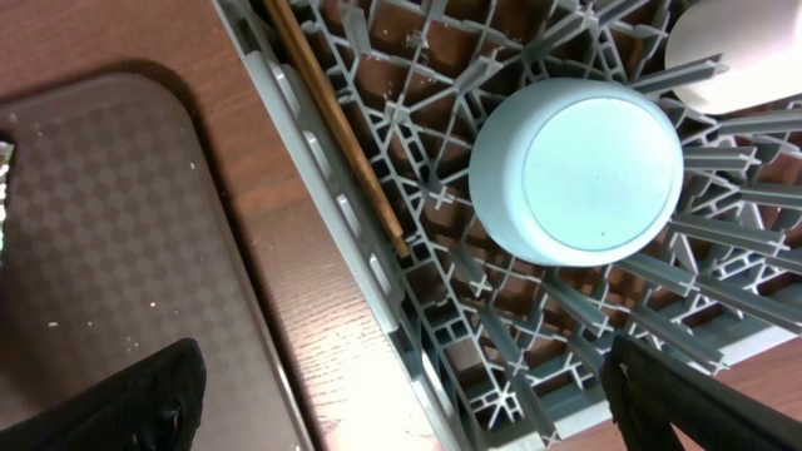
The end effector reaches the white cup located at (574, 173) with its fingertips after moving 9.2cm right, 0.7cm up and 13.3cm forward.
